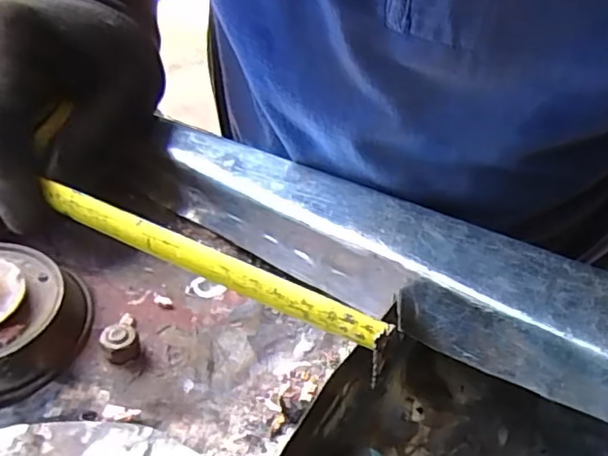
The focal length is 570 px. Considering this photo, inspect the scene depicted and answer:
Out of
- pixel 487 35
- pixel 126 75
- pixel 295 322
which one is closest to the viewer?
pixel 487 35

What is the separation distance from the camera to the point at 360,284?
0.938 ft

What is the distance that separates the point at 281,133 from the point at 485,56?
12.8cm

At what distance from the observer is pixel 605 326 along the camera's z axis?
0.220 m

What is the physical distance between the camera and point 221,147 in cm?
34.4

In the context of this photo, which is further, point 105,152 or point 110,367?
point 105,152

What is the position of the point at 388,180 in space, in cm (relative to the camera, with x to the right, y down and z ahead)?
(4.6, -2.4, 30.0)

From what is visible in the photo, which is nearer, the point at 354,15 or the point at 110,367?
the point at 354,15

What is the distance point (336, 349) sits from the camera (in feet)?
0.972

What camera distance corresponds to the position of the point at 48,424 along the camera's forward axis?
25.2cm

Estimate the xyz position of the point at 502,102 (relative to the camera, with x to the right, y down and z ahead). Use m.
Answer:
(0.087, -0.055, 0.242)

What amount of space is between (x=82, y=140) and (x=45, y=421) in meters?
0.136

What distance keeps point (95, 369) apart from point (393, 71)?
0.183 meters

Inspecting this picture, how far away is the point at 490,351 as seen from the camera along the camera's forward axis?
246mm

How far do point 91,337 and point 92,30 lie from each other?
15.9cm

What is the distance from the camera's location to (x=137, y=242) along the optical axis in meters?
0.271

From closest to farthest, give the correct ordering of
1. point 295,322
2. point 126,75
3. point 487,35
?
point 487,35 < point 295,322 < point 126,75

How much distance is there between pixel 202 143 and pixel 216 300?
0.094 metres

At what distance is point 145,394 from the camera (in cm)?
26.5

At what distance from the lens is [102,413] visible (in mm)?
257

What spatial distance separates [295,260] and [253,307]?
0.032 m

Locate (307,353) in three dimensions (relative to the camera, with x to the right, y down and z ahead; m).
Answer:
(0.004, 0.064, 0.294)

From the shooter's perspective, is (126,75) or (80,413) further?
(126,75)
